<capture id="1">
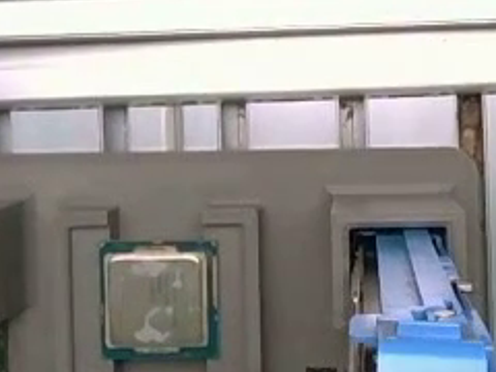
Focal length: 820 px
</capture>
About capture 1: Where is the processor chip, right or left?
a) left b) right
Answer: a
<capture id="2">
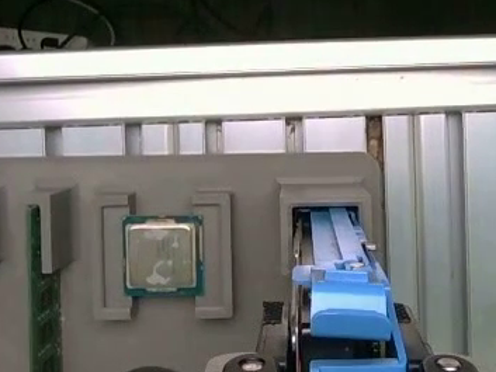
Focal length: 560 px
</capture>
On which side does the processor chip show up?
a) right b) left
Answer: b
